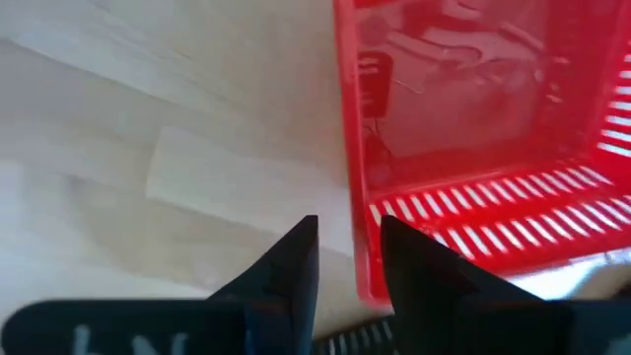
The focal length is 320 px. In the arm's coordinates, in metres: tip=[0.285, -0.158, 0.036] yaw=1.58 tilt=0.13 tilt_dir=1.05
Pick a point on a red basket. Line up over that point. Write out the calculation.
Red basket: pixel (487, 80)
Spot straight below the gripper: (325, 173)
Error right in the picture: about 0.071 m
Error up in the picture: about 0.042 m
Picture right, in the arm's axes = (cos(yaw), sin(yaw)) = (cos(1.58), sin(1.58)) = (-0.009, 1.000)
Picture up, in the arm's axes = (-sin(yaw), cos(yaw)) = (-1.000, -0.009)
Move = error right * picture right + error up * picture up = 0.071 * (-0.009, 1.000) + 0.042 * (-1.000, -0.009) = (-0.043, 0.071) m
Goal = tip + move = (0.285, -0.158) + (-0.043, 0.071) = (0.242, -0.087) m
Length of the move = sqrt((-0.043)^2 + 0.071^2) = 0.083 m
Lined up to begin with (within 0.02 m)? 0.083 >= 0.02, so no
